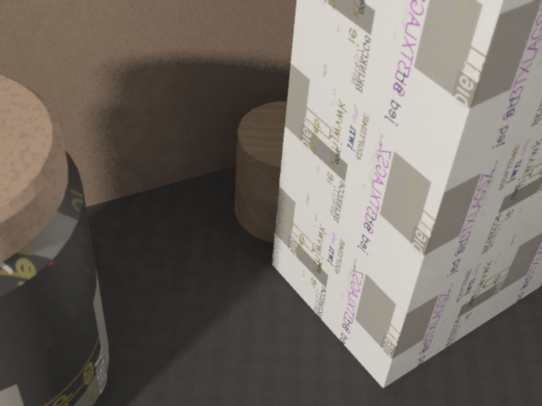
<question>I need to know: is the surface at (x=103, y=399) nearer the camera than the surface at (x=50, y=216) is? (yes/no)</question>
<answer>No.</answer>
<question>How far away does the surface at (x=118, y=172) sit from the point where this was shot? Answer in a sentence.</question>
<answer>Measured from the camera, the surface at (x=118, y=172) is 307 millimeters away.</answer>
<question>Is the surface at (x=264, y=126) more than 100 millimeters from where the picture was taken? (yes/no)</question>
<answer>Yes.</answer>
